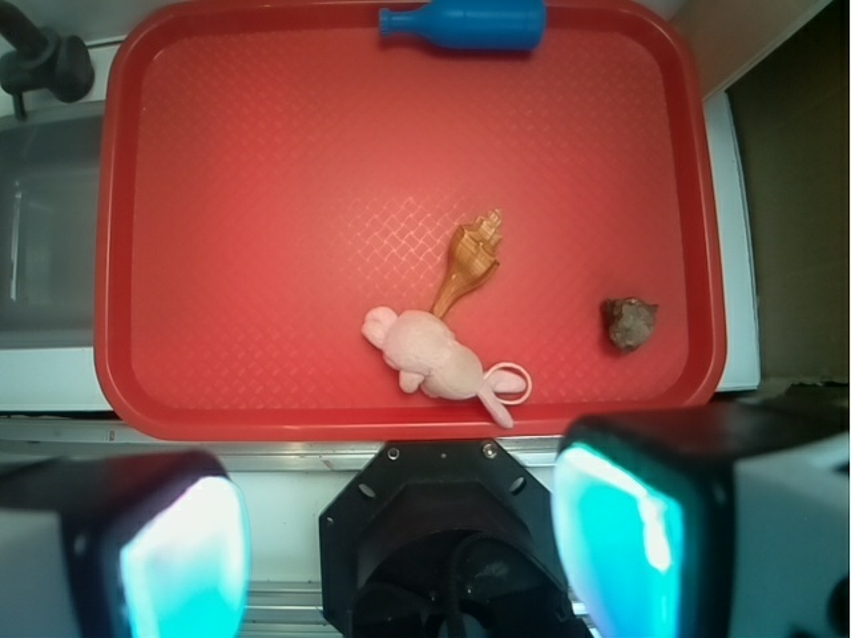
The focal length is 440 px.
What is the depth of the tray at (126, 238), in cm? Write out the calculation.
Physical size ≈ 40.4 cm
Opposite edges: (99, 220), (716, 220)
Size in the image = 716 - 99 = 617 px
Distance from the camera = focal length · physical size / size in the image = 440 · 40.4 / 617 = 28.8 cm
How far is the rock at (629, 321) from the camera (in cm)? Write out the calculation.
Physical size ≈ 3.3 cm
Opposite edges: (629, 298), (629, 352)
Size in the image = 352 - 298 = 54 px
Distance from the camera = focal length · physical size / size in the image = 440 · 3.3 / 54 = 26.9 cm
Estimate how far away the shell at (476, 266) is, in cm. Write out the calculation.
Physical size ≈ 2.9 cm
Opposite edges: (448, 258), (494, 271)
Size in the image = √((494 - 448)² + (271 - 258)²) = 48 px
Distance from the camera = focal length · physical size / size in the image = 440 · 2.9 / 48 = 26.6 cm
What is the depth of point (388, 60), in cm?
29.4
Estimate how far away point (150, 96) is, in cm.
28.9
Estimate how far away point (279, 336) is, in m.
0.28
